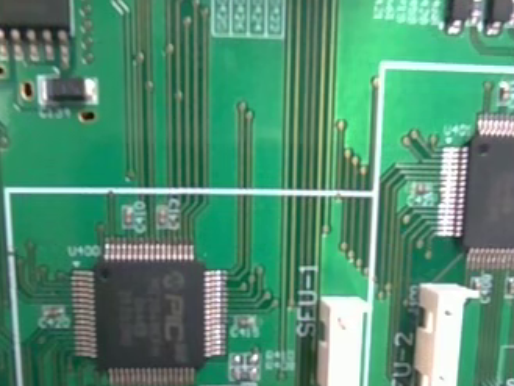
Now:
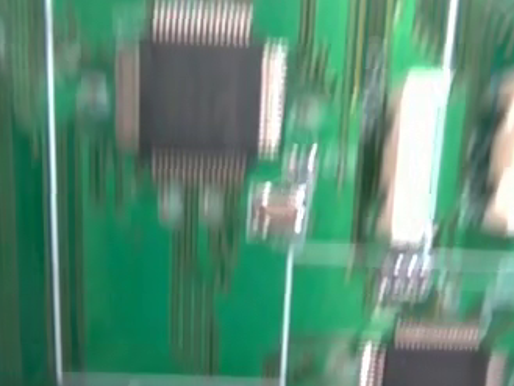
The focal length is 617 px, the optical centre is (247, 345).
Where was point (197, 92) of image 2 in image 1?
[148, 311]
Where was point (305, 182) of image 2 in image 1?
[249, 381]
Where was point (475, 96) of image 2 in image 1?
[398, 300]
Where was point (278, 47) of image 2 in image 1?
[219, 271]
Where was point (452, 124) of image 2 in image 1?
[378, 324]
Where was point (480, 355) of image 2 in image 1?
out of view
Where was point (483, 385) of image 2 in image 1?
out of view
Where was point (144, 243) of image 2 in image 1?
out of view
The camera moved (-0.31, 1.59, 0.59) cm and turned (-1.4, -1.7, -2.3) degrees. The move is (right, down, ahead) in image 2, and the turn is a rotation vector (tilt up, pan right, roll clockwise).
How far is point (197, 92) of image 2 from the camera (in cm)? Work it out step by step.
Same point in image 1: (148, 311)
Lens distortion: small
With the camera's turn undone = (148, 311) rotated by (1.4, 1.7, 2.3) degrees = (168, 292)
Parallax in y = 292 - 92 = 200 px
Pixels from centre = 292 - 345 = -53 px
Depth = (focal length * move down - pixels from centre * move ahead) / parallax = (617 * 1.59 - (-53) * 0.59) / 200 = (981.03 - (-31.27)) / 200 = 1012.3 / 200 = 5.1 cm
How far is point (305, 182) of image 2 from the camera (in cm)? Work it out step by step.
Same point in image 1: (249, 381)
Lens distortion: small
With the camera's turn undone = (249, 381) rotated by (1.4, 1.7, 2.3) degrees = (266, 366)
Parallax in y = 366 - 182 = 184 px
Pixels from centre = 366 - 345 = 21 px
Depth = (focal length * move down - pixels from centre * move ahead) / parallax = (617 * 1.59 - 21 * 0.59) / 184 = (981.03 - 12.39) / 184 = 968.64 / 184 = 5.3 cm
